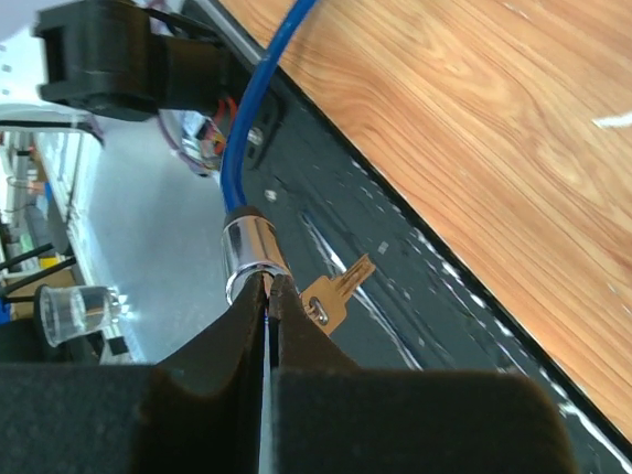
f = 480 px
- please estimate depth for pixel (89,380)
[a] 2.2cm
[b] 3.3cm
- [b] 3.3cm
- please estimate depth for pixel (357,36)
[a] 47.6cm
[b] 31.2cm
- [b] 31.2cm
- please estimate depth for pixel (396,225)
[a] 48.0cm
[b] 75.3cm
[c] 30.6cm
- [c] 30.6cm
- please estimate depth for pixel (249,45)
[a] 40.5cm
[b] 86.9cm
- [a] 40.5cm
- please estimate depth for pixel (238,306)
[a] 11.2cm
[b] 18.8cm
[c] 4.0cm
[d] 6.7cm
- [a] 11.2cm
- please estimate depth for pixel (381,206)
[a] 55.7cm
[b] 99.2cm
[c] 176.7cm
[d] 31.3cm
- [d] 31.3cm
